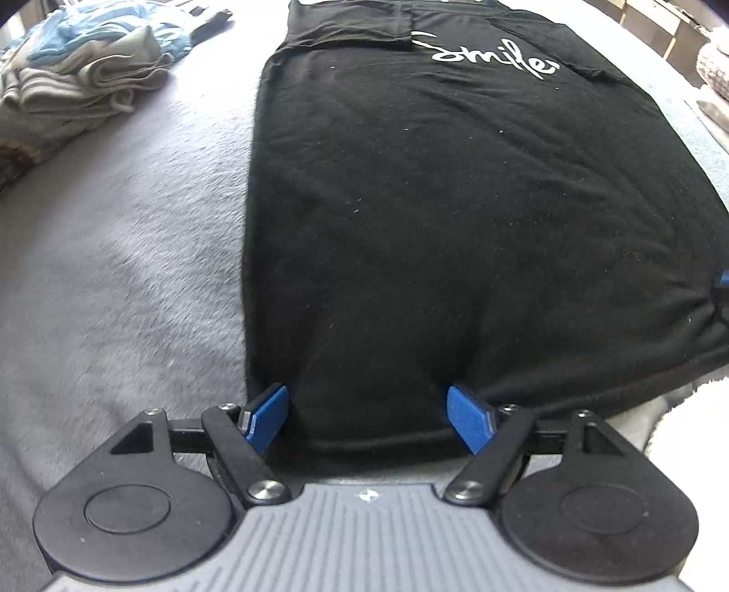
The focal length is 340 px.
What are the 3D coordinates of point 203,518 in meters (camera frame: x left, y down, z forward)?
(0.029, 0.038, 0.048)

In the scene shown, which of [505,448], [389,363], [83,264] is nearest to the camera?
[505,448]

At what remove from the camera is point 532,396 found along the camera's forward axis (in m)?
0.168

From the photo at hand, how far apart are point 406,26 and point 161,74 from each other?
0.297 meters

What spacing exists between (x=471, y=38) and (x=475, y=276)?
1.077 feet

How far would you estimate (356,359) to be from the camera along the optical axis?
0.566ft

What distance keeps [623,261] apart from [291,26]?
1.408ft

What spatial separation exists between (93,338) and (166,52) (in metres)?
0.403

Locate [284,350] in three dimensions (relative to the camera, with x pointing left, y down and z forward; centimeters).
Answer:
(4.2, 2.1, 17.3)

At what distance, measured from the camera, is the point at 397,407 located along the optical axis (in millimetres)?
165

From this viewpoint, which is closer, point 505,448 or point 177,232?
point 505,448

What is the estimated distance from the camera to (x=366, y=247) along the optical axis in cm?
19.4

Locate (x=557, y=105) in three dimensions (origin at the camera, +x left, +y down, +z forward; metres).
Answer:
(-0.183, -0.196, 0.247)

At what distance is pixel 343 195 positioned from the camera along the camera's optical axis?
0.678 ft

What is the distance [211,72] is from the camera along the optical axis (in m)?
0.283

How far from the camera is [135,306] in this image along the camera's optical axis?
18.6 centimetres

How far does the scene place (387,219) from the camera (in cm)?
20.1

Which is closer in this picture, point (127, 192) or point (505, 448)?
point (505, 448)

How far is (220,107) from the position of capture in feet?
0.826

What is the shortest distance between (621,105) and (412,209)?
12.81 inches

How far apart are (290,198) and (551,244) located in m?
0.172

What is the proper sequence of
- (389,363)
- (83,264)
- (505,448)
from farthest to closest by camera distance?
(83,264)
(389,363)
(505,448)
